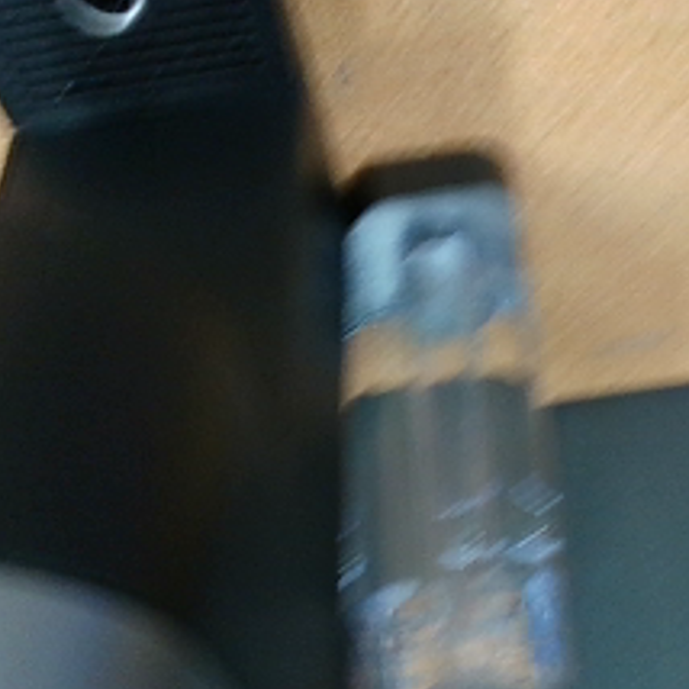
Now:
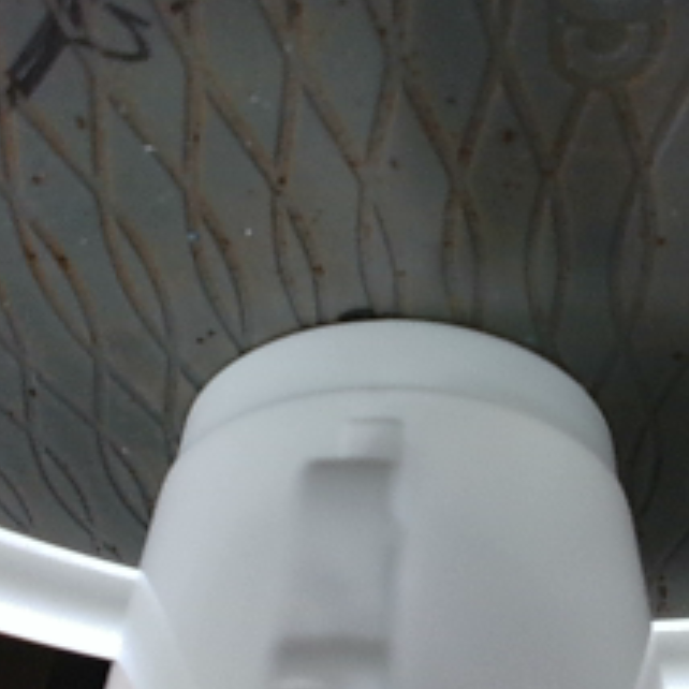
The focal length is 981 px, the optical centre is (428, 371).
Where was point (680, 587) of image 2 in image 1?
out of view
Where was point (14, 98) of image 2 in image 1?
out of view
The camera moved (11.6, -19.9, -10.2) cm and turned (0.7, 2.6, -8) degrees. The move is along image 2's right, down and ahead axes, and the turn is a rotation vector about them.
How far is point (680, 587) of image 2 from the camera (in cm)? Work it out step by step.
Same point in image 1: out of view, so can't triangulate
Estimated depth: about 17.5 cm
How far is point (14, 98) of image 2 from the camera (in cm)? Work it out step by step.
Same point in image 1: out of view, so can't triangulate
Estimated depth: about 10.0 cm
